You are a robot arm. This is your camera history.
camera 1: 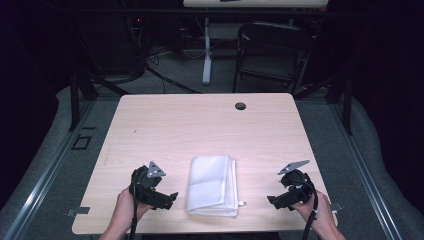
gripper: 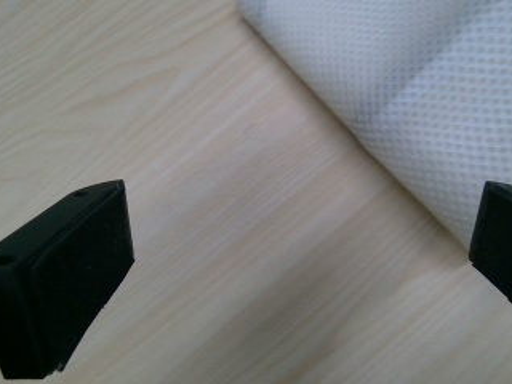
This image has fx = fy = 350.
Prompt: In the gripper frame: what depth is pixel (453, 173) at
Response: Approx. 151 mm

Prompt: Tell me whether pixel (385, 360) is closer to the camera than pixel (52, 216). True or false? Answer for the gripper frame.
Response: False

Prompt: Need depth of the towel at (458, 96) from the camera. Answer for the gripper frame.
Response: Approx. 157 mm

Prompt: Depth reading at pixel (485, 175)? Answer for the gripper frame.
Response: Approx. 146 mm

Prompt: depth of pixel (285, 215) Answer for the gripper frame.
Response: Approx. 178 mm

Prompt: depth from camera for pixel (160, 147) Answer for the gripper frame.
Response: Approx. 195 mm

